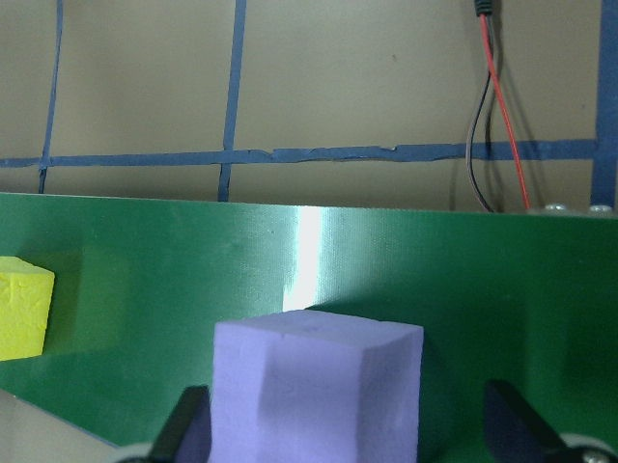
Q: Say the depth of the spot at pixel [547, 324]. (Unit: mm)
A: 161 millimetres
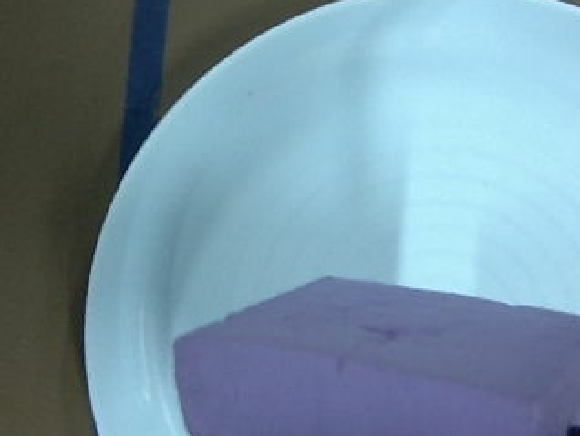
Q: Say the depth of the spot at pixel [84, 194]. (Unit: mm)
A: 252 millimetres
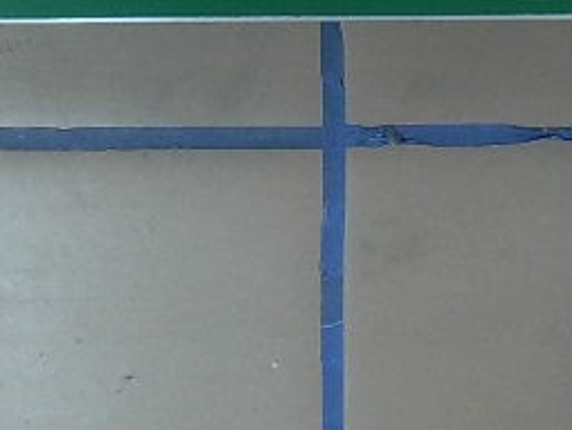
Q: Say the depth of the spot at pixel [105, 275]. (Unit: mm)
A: 469 millimetres
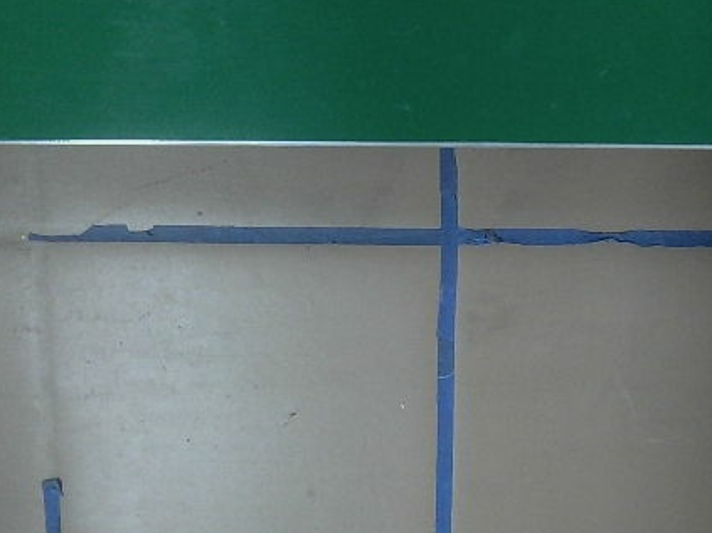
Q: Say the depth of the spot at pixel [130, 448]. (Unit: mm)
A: 499 millimetres
